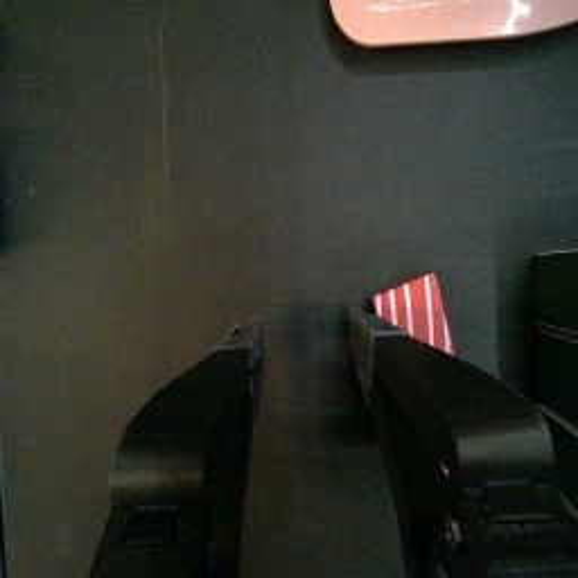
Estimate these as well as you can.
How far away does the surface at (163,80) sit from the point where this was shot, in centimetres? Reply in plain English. From the viewpoint of this photo, the surface at (163,80) is 16.0 centimetres away.
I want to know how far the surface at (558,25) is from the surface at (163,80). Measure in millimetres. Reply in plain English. Between the surface at (558,25) and the surface at (163,80), the distance is 159 millimetres.
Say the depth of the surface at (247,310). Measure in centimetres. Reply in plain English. From the lens, the surface at (247,310) is about 15.2 centimetres away.
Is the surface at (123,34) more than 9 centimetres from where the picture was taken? yes
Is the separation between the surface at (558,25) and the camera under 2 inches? no
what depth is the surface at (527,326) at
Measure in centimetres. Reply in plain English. The camera is separated from the surface at (527,326) by 13.6 centimetres.
